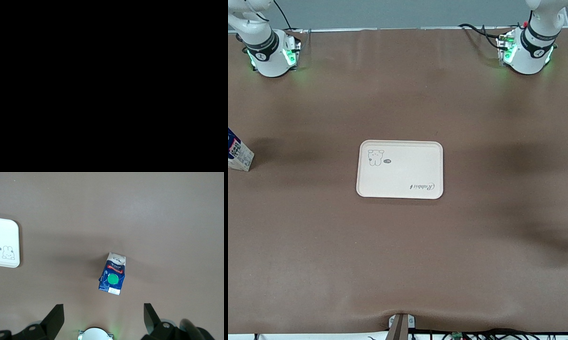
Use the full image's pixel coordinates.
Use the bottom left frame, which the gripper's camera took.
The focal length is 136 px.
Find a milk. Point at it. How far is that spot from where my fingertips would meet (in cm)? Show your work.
Where the fingertips would meet: pixel (104, 305), depth ≈ 16.4 cm
Milk: pixel (112, 277), depth ≈ 41.9 cm
Ahead = object depth - fingertip depth = 41.9 - 16.4 = 25.5 cm
Right of the fingertips ≈ 1.1 cm
Down from the fingertips ≈ 0.4 cm
Distance = √(ahead² + right² + down²) = √(25.5² + 1.1² + 0.4²) = 25.5 cm
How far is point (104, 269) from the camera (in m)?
0.45
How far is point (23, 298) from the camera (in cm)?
68.9
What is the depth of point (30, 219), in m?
0.58
